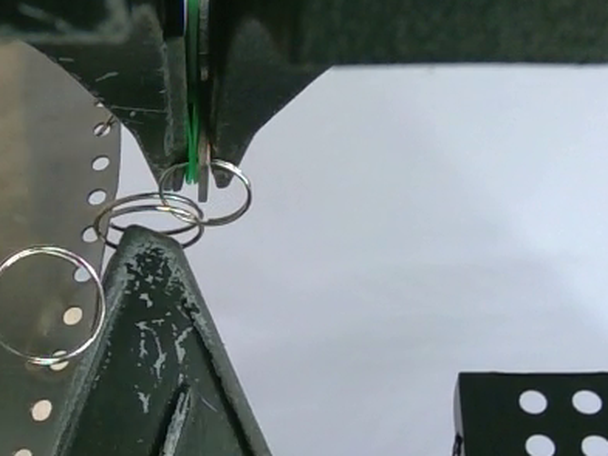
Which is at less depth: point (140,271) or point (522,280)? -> Point (140,271)
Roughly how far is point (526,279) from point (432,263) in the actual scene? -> 103 mm
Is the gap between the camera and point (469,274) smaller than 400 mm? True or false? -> False
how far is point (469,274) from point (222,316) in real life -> 296 mm
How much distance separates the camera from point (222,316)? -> 837 mm
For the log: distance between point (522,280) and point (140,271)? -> 718 mm
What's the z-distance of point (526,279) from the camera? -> 794 mm
